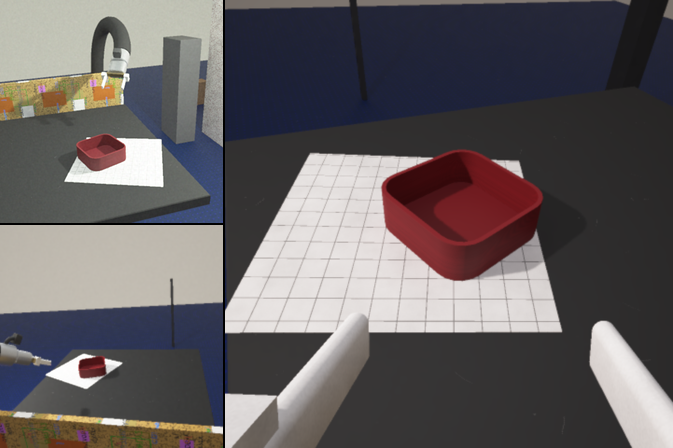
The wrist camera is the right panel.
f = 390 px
> Could you work out the distance between the spot at pixel [649, 156] and the tray at [460, 212] in centimetres?
About 30.8 centimeters.
> is the spot at pixel [368, 120] closer than 600 centimeters to the camera
(Y/N)
Y.
> Length of the straight line joining the spot at pixel [663, 385] and the spot at pixel [368, 120] in centimetres?
About 215.5 centimeters.
> Is the spot at pixel [649, 156] nearer to the camera than the tray at [460, 212], or the other way round?
The tray at [460, 212].
> From the viewpoint of this shot, is the spot at pixel [469, 397] under 17 centimeters away? (Y/N)
N.
> From the spot at pixel [469, 397], how far is the spot at pixel [622, 323] in centimetres?
About 14.5 centimeters.
> what depth is the spot at pixel [622, 323] at
Report lengths in centimetres.
About 31.9 centimeters.
